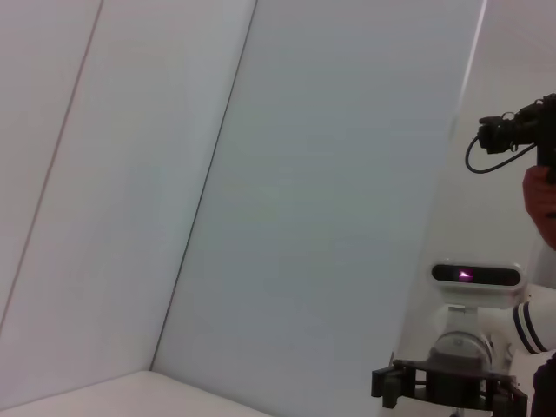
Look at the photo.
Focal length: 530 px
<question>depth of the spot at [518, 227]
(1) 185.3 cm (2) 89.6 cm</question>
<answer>(1)</answer>
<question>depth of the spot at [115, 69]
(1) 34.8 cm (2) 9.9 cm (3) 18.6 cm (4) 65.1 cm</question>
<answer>(4)</answer>
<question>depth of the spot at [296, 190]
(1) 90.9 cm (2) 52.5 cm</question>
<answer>(1)</answer>
